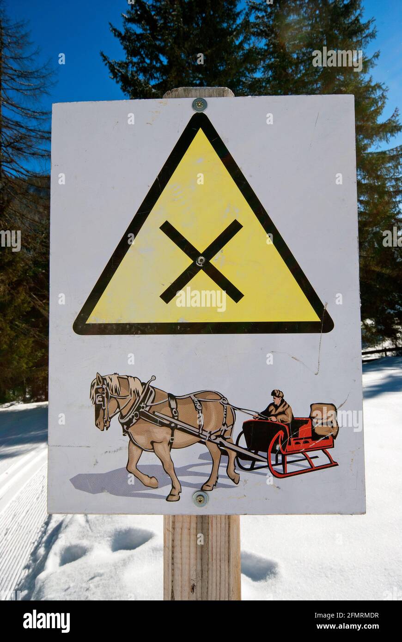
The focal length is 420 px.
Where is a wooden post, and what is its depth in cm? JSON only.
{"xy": [202, 533], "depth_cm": 54.6}
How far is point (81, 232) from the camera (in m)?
0.557
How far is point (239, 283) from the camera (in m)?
0.546
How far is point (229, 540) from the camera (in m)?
0.545
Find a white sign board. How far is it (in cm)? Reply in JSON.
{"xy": [205, 307], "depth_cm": 54.2}
